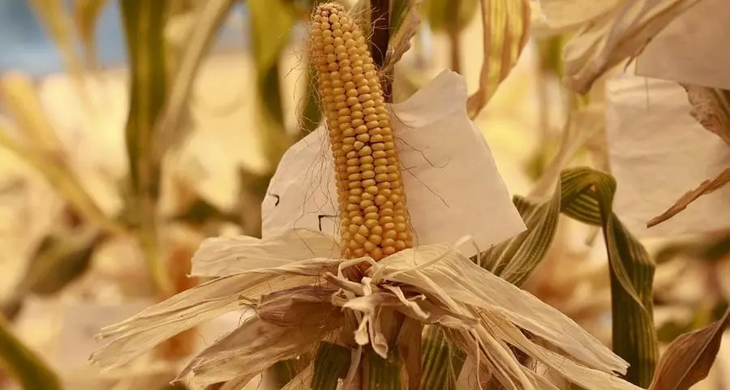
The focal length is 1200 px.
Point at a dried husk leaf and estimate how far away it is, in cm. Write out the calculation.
Pixel: (487, 301)
Opposite edges: (390, 257), (626, 364)
Apparent span = √((626 − 390)² + (364 − 257)²) = 259 px
Physical span ≈ 15.8 cm
Distance = focal length × physical span / apparent span = 1200 × 15.8 / 259 = 73.2 cm
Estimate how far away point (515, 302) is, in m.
0.737
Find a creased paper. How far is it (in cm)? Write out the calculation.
Pixel: (427, 175)
Opposite edges: (269, 187), (495, 168)
Apparent span = √((495 − 269)² + (187 − 168)²) = 227 px
Physical span ≈ 14.7 cm
Distance = focal length × physical span / apparent span = 1200 × 14.7 / 227 = 77.7 cm
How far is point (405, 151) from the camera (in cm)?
78.0
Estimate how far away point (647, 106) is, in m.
0.971
